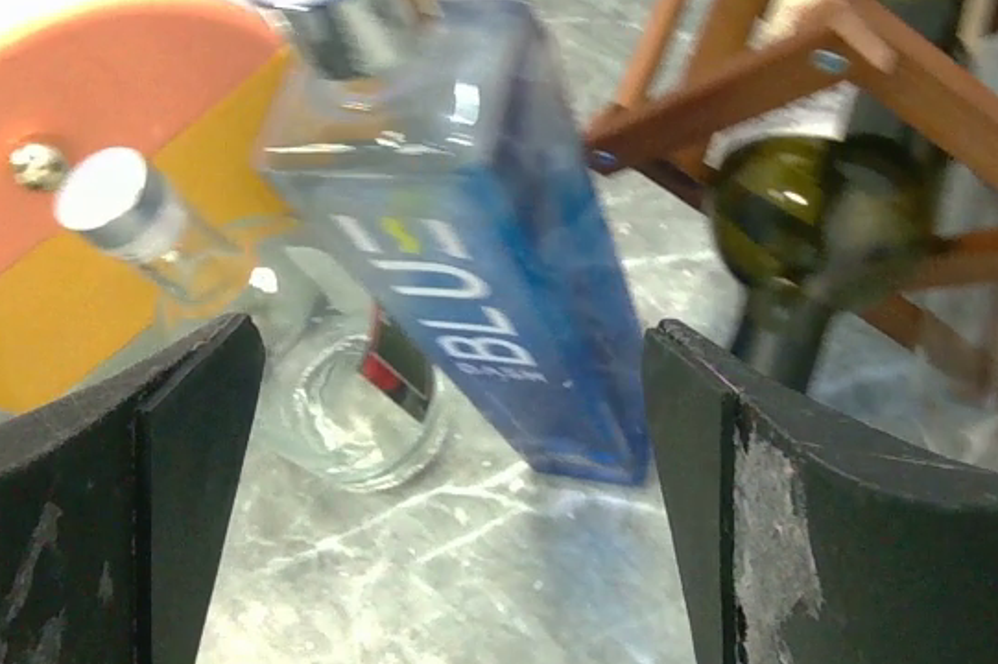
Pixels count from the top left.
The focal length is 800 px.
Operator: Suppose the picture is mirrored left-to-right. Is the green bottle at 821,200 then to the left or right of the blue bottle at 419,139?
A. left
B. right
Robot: A. left
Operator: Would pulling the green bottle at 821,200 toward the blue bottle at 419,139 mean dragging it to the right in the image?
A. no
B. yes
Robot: A. no
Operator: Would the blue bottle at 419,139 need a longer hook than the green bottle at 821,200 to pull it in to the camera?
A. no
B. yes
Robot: A. no
